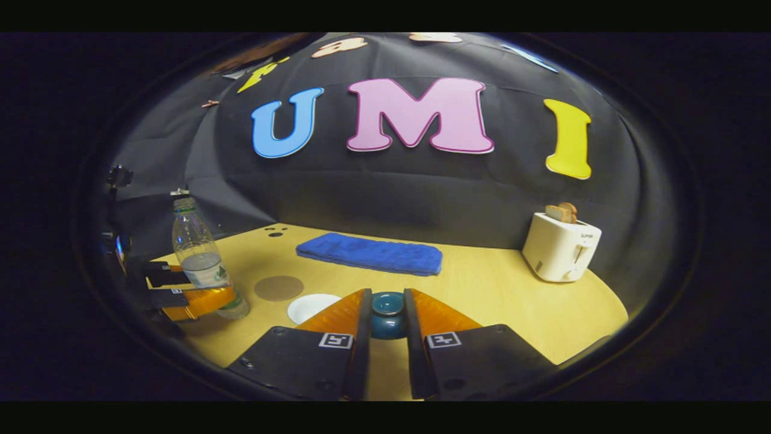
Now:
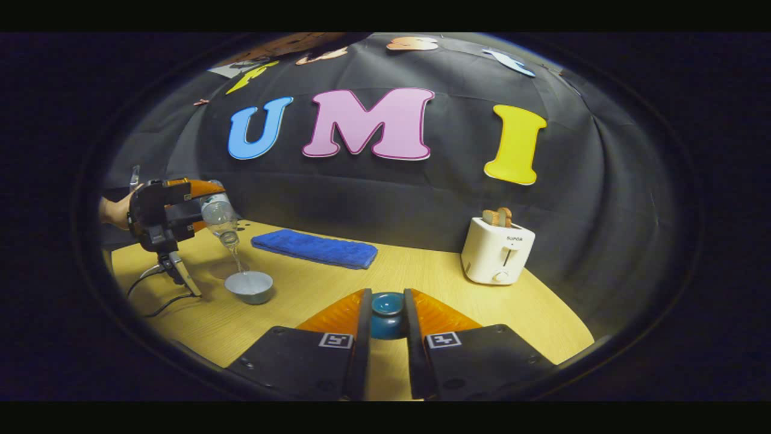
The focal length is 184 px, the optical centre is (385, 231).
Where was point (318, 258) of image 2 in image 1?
[385, 266]
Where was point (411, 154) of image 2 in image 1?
[474, 146]
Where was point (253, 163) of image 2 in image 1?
[287, 161]
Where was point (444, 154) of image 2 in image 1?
[506, 148]
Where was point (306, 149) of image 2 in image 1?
[351, 143]
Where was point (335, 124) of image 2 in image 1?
[382, 114]
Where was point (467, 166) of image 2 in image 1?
[529, 160]
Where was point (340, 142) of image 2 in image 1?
[392, 134]
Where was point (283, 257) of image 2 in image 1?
[339, 267]
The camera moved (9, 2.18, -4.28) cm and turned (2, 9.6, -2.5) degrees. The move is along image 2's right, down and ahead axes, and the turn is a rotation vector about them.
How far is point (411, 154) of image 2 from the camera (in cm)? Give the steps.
Match in image 1: (474, 146)
Lens distortion: too large to triangulate
Depth by eye ≈ 44.1 cm
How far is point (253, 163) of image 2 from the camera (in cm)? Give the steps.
Match in image 1: (287, 161)
Lens distortion: too large to triangulate
Depth by eye ≈ 49.4 cm
